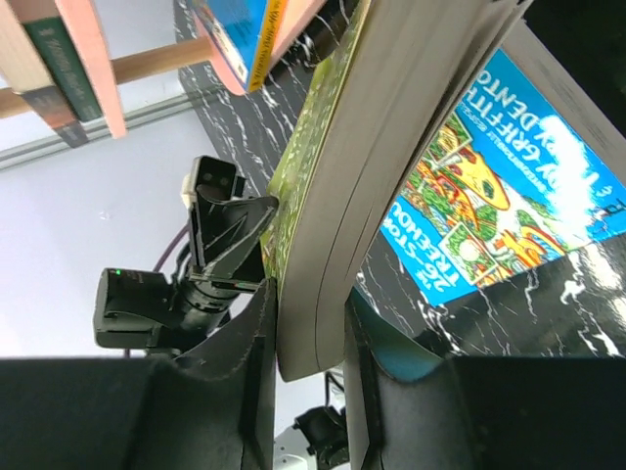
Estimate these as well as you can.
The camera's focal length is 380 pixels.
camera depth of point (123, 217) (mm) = 869
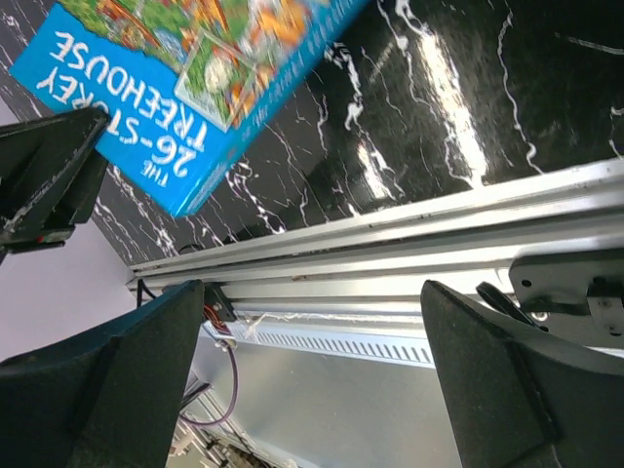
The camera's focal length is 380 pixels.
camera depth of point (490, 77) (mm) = 206
